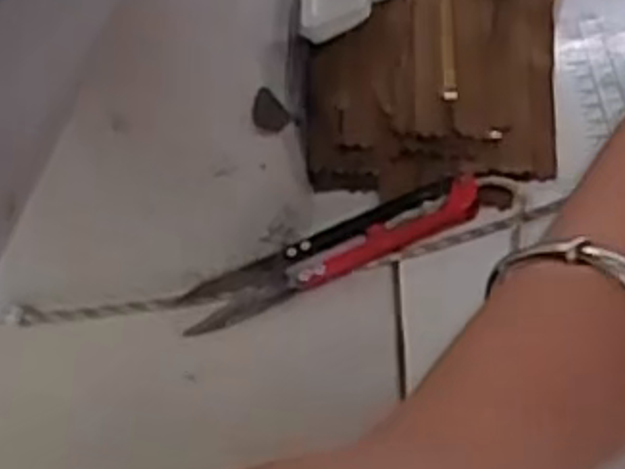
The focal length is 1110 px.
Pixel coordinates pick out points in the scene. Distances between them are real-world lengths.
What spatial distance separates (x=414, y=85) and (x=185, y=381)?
14.2cm

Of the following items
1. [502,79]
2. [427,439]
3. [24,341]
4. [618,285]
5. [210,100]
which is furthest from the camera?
[502,79]

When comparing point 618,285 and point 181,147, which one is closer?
point 618,285

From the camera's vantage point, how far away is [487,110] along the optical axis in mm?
405

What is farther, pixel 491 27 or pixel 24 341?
pixel 491 27

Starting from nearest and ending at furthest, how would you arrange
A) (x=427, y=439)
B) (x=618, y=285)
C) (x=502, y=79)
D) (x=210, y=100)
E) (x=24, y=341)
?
(x=427, y=439) < (x=618, y=285) < (x=210, y=100) < (x=24, y=341) < (x=502, y=79)

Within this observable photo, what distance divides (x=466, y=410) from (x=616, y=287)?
51 millimetres

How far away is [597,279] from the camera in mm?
265

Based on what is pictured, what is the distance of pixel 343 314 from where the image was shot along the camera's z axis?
36.9 cm

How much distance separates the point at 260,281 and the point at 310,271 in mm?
17

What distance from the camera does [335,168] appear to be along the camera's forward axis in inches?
15.77

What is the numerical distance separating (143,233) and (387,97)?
0.10 m

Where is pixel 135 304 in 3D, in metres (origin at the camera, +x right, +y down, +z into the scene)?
(-0.058, 0.023, 0.384)

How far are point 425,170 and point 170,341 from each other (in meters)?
0.11

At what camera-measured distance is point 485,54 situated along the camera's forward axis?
432mm

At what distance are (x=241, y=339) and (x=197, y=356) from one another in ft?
0.05

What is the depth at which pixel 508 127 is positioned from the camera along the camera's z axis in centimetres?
40.1

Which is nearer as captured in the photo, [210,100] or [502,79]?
[210,100]

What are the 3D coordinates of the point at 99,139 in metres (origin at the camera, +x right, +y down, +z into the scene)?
(-0.063, -0.029, 0.346)

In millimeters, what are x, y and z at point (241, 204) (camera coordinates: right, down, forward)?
(-23, -10, 371)

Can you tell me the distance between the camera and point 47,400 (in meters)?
0.36

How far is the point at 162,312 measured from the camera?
14.89 inches

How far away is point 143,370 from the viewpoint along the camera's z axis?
36.0cm
